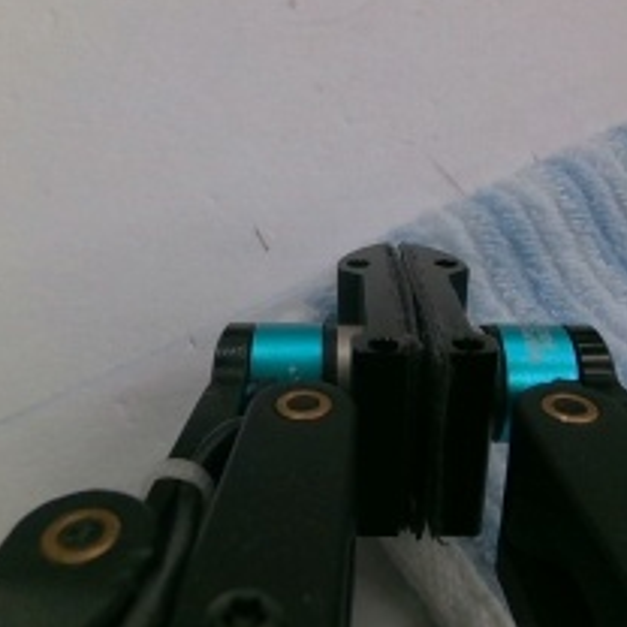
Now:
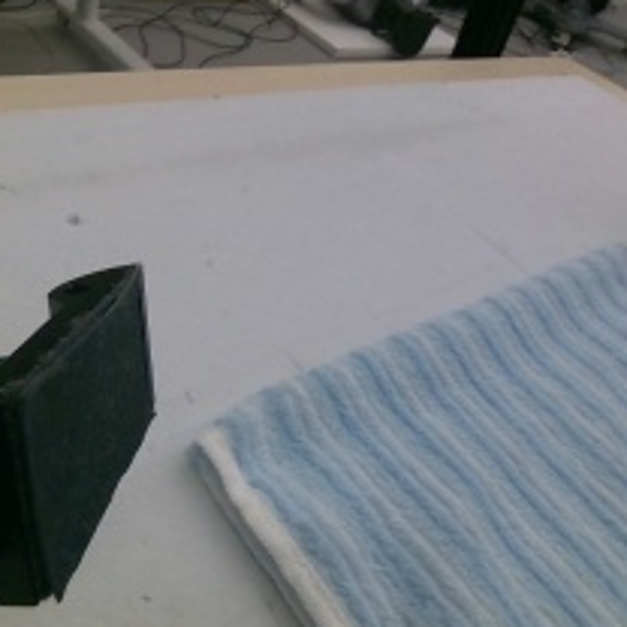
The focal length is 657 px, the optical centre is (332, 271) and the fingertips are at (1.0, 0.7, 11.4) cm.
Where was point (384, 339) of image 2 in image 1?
[608, 133]
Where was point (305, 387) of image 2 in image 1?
[470, 229]
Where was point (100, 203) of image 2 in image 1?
out of view
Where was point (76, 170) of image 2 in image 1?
out of view
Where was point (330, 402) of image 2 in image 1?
[513, 260]
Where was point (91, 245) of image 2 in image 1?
out of view
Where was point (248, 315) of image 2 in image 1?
[363, 95]
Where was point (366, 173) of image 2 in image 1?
out of view
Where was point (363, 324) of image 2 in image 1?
[557, 104]
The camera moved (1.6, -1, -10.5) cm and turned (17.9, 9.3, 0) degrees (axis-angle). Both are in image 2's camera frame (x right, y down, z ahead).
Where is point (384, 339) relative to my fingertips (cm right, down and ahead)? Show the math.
In image 1: (608, 133)
Lens distortion: small
Without the rotation = (608, 133) rotated by (-17.9, -9.3, 0) degrees = (486, 343)
Disparity in x = 486 - 384 = 102 px
Pixels from centre = 486 - 332 = 154 px
Depth = (focal length * move right - pixels from centre * move ahead) / disparity = (657 * 1.6 - 154 * (-10.5)) / 102 = (1051.2 - (-1617)) / 102 = 2668.2 / 102 = 26.2 cm
Right of the camera = (x - centre x) * depth / focal length = (384 - 332) * 26.2 / 657 = 2.1 cm
Down from the camera = (y - centre y) * depth / focal length = (339 - 271) * 26.2 / 657 = 2.7 cm
From the fingertips = (right, down, depth) - fingertips = (2.1, 2.7, 26.2) - (1.0, 0.7, 11.4) = (1.1, 2.0, 14.8) cm
Between the fingers? no
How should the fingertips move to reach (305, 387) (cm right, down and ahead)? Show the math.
In image 1: (470, 229)
Lens distortion: small
Without the rotation = (470, 229) rotated by (-17.9, -9.3, 0) degrees = (363, 437)
Disparity in x = 363 - 305 = 58 px
Pixels from centre = 363 - 332 = 31 px
Depth = (focal length * move right - pixels from centre * move ahead) / disparity = (657 * 1.6 - 31 * (-10.5)) / 58 = (1051.2 - (-325.5)) / 58 = 1376.7 / 58 = 23.7 cm
Right of the camera = (x - centre x) * depth / focal length = (305 - 332) * 23.7 / 657 = -1.0 cm
Down from the camera = (y - centre y) * depth / focal length = (387 - 271) * 23.7 / 657 = 4.2 cm
From the fingertips = (right, down, depth) - fingertips = (-1.0, 4.2, 23.7) - (1.0, 0.7, 11.4) = (-2.0, 3.5, 12.3) cm
Between the fingers? no
